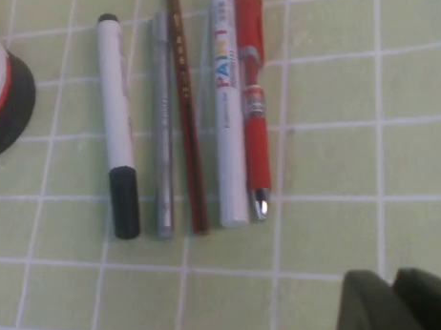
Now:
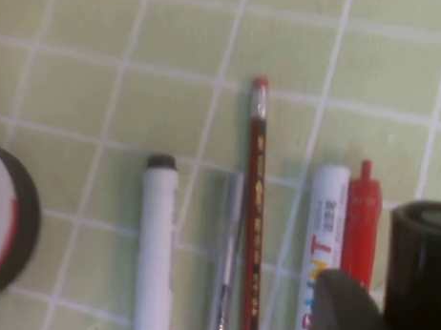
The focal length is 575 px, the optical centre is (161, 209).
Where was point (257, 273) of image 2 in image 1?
[184, 71]
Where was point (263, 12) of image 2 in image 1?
out of view
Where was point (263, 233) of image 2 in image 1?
[187, 48]
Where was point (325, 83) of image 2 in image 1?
out of view
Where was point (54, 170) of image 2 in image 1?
[41, 57]
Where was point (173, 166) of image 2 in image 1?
[116, 20]
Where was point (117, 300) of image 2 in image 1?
[94, 123]
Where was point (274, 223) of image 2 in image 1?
[193, 39]
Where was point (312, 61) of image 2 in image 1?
out of view
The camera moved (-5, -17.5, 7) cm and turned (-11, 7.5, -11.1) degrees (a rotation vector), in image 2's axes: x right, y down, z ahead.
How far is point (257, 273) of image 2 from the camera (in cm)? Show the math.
In image 1: (184, 71)
Lens distortion: small
Corrected for the turn = (184, 71) rotated by (11, -7.5, 11.1) degrees = (147, -52)
Disparity in y = -52 − 273 = -325 px
Pixels from centre = -52 − 209 = -261 px
Depth = (focal length × move down − pixels from centre × move ahead) ÷ disparity = (575 × (-17.5) − (-261) × 7) ÷ (-325) = (-10062.5 − (-1827)) ÷ (-325) = -8235.5 ÷ (-325) = 25.3 cm
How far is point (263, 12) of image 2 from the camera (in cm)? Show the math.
In image 1: out of view, so can't triangulate
Depth ≈ 28.1 cm
